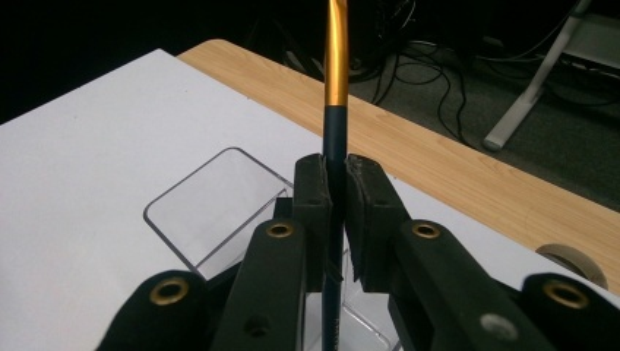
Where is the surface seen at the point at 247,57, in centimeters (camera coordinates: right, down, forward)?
(-9.3, -17.8, 48.1)

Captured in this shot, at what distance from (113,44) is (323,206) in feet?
3.067

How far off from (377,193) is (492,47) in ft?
6.481

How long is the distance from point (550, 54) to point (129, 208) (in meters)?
1.498

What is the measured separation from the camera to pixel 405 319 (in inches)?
2.71

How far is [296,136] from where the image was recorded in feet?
1.099

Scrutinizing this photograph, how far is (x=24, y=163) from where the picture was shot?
33.2 cm

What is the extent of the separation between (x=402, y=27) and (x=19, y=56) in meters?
1.538

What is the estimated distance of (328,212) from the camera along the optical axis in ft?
0.258

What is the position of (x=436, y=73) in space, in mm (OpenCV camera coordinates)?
(636, -508, 1586)

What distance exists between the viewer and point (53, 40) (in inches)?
26.96

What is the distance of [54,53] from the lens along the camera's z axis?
68.9cm

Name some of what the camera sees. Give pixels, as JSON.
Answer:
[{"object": "pen", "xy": [337, 66]}, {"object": "clear organizer", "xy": [212, 204]}]

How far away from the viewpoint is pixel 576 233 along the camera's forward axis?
26.7 cm

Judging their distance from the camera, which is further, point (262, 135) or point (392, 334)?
point (262, 135)

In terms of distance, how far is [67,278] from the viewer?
0.245m

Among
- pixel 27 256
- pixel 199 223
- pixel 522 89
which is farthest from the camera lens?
pixel 522 89

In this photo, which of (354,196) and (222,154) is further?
(222,154)
